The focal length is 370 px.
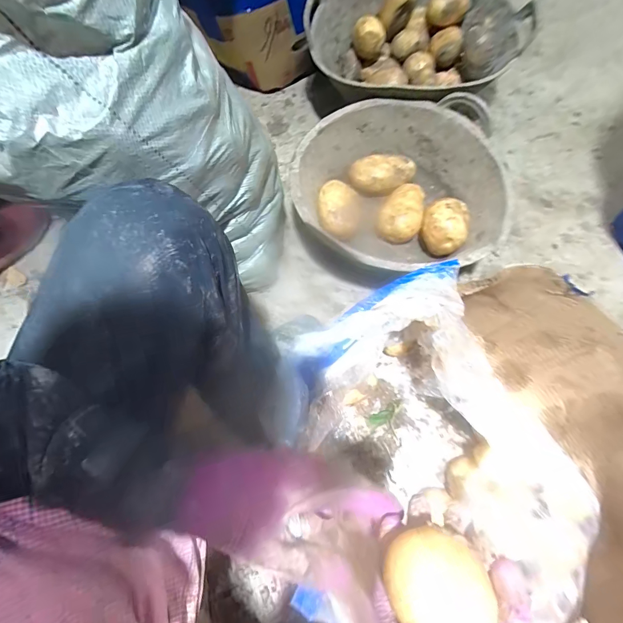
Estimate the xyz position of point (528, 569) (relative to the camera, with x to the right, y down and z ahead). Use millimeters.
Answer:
(278, 331, 471)

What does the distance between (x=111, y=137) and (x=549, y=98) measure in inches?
40.80

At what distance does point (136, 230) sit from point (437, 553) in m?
0.282

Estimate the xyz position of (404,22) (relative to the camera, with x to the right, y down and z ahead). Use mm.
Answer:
(212, -658, 837)

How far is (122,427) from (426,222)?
24.45 inches

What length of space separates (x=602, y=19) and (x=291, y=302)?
117.7cm

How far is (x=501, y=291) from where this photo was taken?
519 millimetres

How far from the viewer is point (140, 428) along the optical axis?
0.816 feet

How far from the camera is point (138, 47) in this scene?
0.359 metres

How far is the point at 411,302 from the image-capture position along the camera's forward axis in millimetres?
416

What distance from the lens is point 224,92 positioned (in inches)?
18.63

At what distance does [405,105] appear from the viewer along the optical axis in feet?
2.344

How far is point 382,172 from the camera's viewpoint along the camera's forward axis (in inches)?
29.16

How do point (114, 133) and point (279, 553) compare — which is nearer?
point (279, 553)

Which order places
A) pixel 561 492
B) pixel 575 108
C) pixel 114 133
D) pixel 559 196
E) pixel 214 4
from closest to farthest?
1. pixel 114 133
2. pixel 561 492
3. pixel 214 4
4. pixel 559 196
5. pixel 575 108

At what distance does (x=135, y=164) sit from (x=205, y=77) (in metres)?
0.143

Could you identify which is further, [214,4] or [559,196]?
[559,196]

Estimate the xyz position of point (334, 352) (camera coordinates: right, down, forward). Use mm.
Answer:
(25, 45, 401)

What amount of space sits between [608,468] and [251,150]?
0.690 m

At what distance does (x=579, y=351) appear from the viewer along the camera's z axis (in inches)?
19.92

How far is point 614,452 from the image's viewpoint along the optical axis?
50.9cm

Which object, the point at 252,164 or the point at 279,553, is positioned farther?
the point at 252,164

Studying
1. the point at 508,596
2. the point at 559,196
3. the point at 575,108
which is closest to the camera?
the point at 508,596
